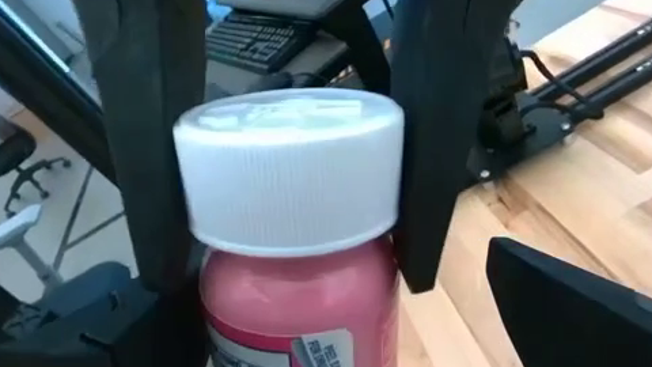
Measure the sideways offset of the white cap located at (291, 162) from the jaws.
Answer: Left by 1.5 cm.
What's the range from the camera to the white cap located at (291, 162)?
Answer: 6.2 cm.
